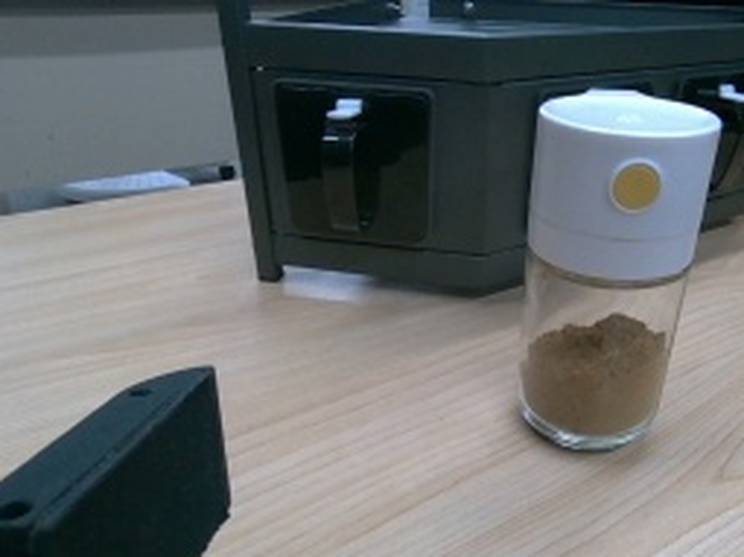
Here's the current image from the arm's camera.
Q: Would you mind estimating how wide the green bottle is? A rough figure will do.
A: I don't see the green bottle anywhere in the frame.
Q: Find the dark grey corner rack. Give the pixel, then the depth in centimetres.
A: (479, 132), 34 centimetres
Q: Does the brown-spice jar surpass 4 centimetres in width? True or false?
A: true
